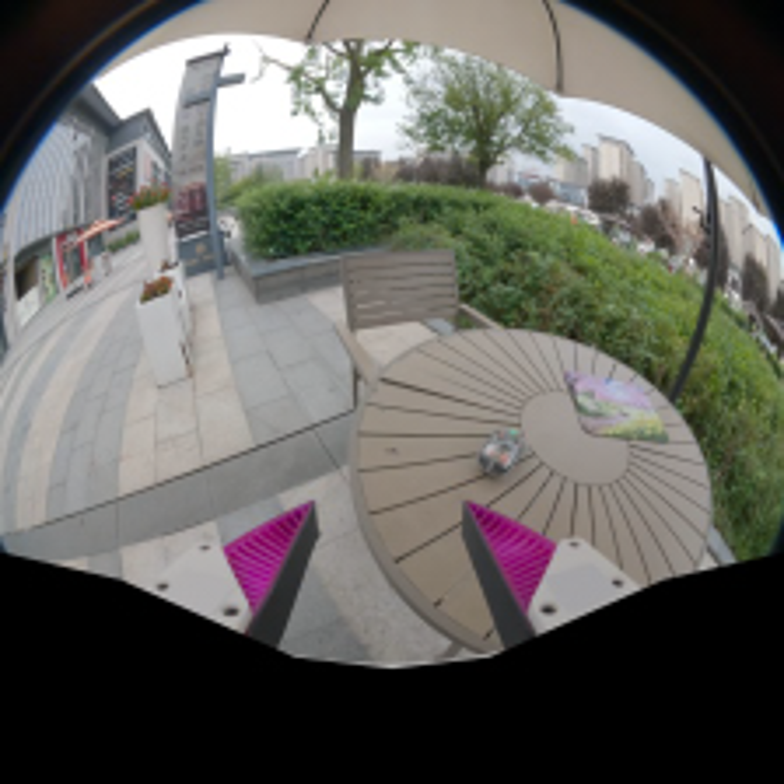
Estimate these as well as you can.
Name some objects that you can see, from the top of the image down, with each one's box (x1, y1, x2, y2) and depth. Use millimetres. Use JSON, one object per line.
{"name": "wooden slatted chair", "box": [336, 248, 500, 406], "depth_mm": 1167}
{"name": "white planter", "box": [136, 287, 192, 385], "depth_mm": 1692}
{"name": "colorful booklet", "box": [564, 371, 668, 441], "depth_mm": 564}

